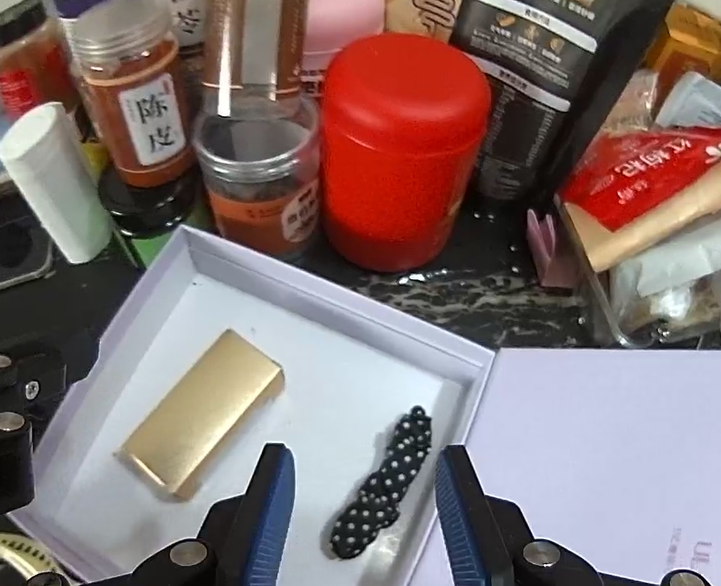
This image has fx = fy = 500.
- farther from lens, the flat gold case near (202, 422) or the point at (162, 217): The point at (162, 217)
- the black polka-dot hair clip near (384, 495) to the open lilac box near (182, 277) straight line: 20.5 cm
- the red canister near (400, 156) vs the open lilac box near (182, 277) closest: The red canister
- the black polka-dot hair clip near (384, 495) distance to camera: 26.9 cm
